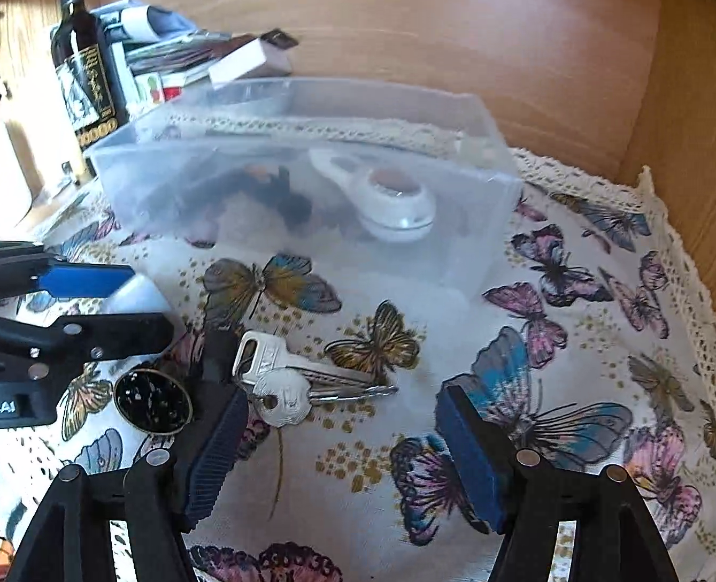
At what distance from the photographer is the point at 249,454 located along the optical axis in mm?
110

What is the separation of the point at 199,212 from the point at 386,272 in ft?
0.376

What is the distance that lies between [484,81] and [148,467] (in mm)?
419

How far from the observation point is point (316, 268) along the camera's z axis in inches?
7.07

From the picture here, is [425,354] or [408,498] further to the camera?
[425,354]

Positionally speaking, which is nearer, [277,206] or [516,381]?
[516,381]

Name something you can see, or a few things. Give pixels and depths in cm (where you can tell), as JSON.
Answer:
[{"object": "wine bottle", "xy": [87, 73]}, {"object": "clear plastic box", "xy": [307, 180]}, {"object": "white magnifier", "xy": [381, 201], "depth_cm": 14.5}, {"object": "round dark disc", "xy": [152, 401], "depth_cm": 10.8}]

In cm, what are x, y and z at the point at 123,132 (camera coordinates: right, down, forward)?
(-16.7, -11.9, 17.4)

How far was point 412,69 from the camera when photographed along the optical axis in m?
0.314

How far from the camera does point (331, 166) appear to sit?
13.6cm

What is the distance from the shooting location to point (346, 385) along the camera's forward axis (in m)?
0.133

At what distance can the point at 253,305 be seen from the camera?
0.521 ft

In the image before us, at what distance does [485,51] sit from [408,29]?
0.288ft

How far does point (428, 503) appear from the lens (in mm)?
101

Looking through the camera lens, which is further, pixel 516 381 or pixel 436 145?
pixel 436 145

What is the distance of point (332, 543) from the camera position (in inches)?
3.51

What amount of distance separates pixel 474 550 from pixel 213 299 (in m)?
0.165

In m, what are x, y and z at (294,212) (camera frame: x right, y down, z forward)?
(-0.032, -0.040, 0.162)
